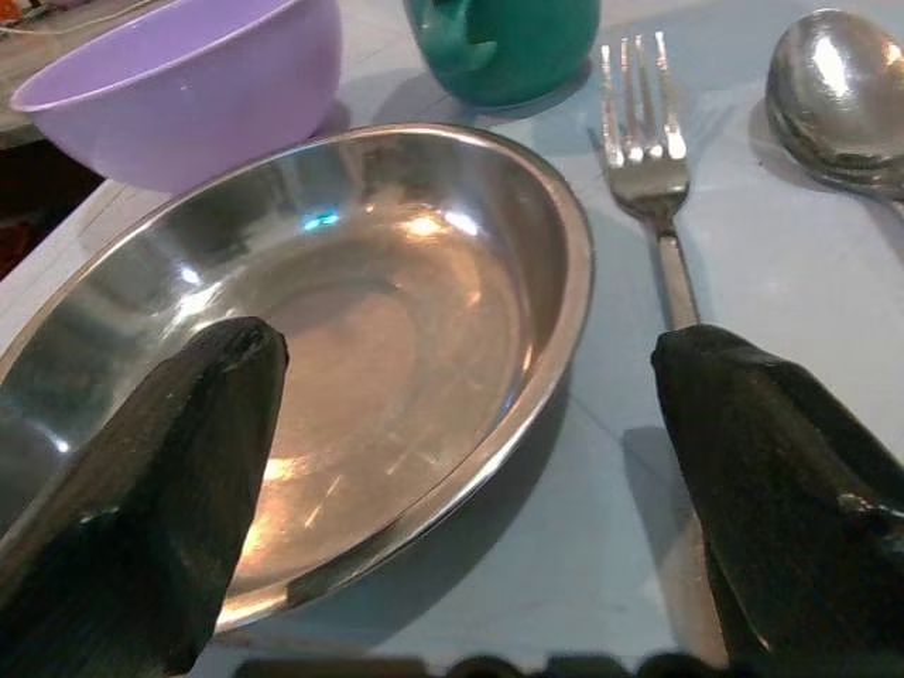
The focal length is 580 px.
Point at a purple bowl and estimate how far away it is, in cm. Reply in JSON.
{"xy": [199, 88], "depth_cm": 20.0}
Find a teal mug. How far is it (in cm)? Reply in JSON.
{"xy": [497, 52], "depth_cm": 20.4}
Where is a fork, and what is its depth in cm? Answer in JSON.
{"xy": [644, 154], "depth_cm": 18.3}
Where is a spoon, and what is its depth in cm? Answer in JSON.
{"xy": [836, 69], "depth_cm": 16.2}
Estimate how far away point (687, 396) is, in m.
0.088
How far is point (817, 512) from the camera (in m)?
0.060
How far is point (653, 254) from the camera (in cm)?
16.2
